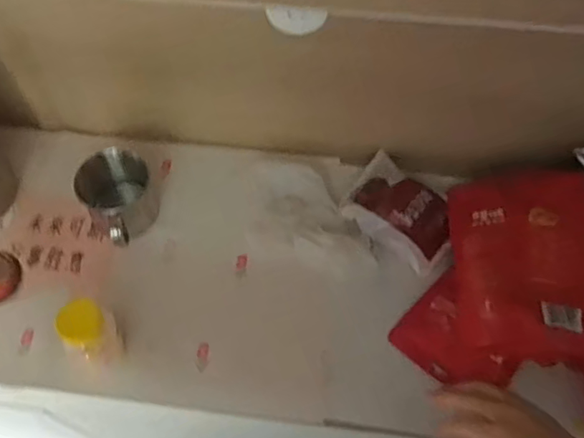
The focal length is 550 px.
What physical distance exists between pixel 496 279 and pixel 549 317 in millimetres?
68

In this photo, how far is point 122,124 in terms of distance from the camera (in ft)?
2.54

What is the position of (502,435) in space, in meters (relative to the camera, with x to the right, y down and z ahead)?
(0.170, 0.176, 0.461)

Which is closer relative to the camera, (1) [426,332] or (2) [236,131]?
(1) [426,332]

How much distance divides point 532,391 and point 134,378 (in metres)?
0.45

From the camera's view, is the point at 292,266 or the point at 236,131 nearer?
the point at 292,266

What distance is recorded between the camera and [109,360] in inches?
23.56

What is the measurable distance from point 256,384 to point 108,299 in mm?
208

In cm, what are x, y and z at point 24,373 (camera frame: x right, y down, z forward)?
(-31.2, 18.0, 61.7)

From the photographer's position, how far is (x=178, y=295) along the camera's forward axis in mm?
672

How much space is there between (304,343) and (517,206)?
304mm

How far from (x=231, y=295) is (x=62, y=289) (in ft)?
0.69

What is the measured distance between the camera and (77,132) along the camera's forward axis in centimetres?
77.3

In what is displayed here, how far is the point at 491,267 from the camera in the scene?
2.152 feet

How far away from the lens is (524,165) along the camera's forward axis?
0.73 m

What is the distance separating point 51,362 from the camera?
0.63 m

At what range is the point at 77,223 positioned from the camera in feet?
2.33

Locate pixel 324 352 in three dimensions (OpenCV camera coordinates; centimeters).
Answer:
(3.7, 15.7, 65.0)

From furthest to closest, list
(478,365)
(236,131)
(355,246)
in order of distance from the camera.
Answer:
(236,131) > (355,246) > (478,365)

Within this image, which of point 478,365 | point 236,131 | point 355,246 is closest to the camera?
point 478,365

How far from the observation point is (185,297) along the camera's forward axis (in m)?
0.67

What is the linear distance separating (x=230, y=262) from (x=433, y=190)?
11.11 inches
